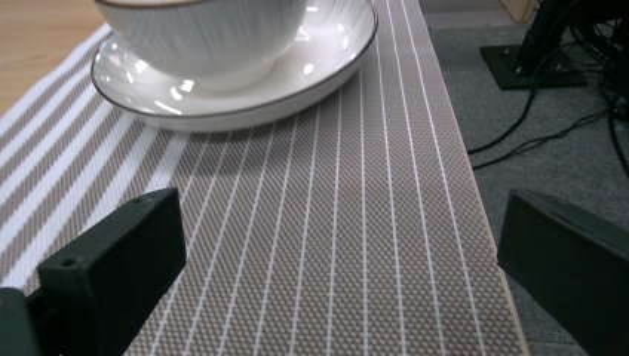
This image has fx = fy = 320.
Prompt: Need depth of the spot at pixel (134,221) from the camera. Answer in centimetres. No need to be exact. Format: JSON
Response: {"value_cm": 7}

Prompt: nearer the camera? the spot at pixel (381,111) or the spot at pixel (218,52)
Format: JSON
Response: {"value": "spot at pixel (218,52)"}

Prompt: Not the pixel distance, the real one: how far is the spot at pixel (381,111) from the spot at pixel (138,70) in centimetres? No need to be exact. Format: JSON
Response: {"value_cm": 17}

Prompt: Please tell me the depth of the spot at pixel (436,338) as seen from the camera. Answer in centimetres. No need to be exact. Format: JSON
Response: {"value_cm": 11}

